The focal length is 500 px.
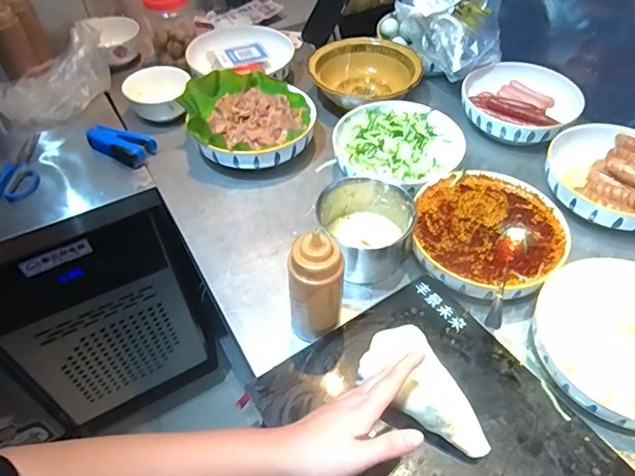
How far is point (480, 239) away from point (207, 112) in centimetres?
55.5

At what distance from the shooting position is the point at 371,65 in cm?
106.9

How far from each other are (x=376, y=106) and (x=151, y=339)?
724 mm

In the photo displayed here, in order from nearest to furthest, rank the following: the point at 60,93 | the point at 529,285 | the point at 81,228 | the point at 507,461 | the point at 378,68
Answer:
the point at 507,461
the point at 529,285
the point at 81,228
the point at 60,93
the point at 378,68

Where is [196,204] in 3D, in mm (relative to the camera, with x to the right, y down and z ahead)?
(-201, -56, 838)

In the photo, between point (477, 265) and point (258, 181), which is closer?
point (477, 265)

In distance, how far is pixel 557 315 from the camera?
61.5 cm

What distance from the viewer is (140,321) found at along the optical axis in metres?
1.104

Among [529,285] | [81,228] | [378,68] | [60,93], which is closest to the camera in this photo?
[529,285]

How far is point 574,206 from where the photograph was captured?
765mm

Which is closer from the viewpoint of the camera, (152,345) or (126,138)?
(126,138)

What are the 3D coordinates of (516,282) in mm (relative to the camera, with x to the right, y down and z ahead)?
(266, 59, 649)

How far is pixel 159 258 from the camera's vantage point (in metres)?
0.996

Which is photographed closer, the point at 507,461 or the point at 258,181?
the point at 507,461

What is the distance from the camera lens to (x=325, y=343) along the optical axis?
25.07 inches

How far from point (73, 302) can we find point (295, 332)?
527mm

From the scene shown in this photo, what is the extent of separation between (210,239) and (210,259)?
4.0 cm

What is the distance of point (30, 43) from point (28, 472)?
97.6 cm

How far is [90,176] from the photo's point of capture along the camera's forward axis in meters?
0.897

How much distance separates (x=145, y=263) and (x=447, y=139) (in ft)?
2.047

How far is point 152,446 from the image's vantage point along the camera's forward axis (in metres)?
0.406

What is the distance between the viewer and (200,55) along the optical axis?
1087 mm

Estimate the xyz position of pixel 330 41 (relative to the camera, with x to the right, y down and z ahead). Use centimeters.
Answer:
(2.9, -42.9, 108.4)
